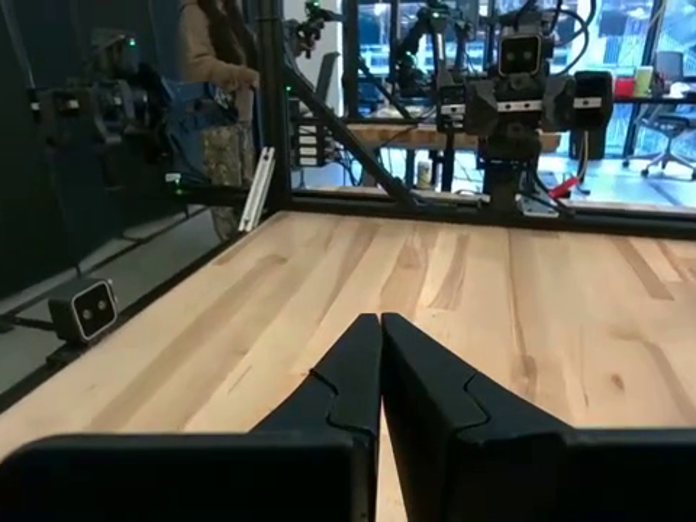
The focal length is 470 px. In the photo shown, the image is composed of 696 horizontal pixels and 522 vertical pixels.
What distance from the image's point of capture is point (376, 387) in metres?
0.071

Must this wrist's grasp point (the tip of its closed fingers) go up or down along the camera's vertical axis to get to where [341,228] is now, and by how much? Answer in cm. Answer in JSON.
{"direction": "up", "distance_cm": 6.8}

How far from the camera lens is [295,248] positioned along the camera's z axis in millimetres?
644

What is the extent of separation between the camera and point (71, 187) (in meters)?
2.264

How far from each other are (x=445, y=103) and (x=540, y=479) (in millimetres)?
558

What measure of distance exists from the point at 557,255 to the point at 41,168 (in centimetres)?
220.1

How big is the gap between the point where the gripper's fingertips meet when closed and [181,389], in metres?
0.305

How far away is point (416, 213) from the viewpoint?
75.2 centimetres

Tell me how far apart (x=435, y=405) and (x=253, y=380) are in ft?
1.099

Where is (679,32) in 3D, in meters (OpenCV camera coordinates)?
(2.538, -1.748, 3.589)

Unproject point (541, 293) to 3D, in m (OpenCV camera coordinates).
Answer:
(0.212, 0.035, 0.517)

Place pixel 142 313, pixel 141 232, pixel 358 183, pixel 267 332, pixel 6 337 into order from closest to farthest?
pixel 267 332
pixel 142 313
pixel 358 183
pixel 6 337
pixel 141 232

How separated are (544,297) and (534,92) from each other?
229mm

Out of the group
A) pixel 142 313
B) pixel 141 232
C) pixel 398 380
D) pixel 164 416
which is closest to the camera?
pixel 398 380

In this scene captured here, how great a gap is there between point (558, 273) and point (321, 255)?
0.963ft

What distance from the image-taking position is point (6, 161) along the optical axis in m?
1.894

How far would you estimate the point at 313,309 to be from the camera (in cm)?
48.6

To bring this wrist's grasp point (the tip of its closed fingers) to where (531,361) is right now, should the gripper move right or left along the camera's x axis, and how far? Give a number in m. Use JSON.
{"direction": "right", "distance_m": 0.146}

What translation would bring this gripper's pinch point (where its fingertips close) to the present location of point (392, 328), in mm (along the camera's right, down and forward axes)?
(-1, -4, -14)

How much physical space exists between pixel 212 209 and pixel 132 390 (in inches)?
20.02

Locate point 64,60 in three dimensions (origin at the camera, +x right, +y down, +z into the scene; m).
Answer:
(-1.242, -0.880, 2.036)

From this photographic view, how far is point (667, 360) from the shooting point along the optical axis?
0.398 metres

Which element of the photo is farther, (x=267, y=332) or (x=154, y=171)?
(x=154, y=171)

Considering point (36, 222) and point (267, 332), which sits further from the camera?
point (36, 222)

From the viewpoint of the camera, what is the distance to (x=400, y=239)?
671 mm

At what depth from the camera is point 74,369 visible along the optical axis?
39.2cm

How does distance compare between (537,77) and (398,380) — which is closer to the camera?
(398,380)
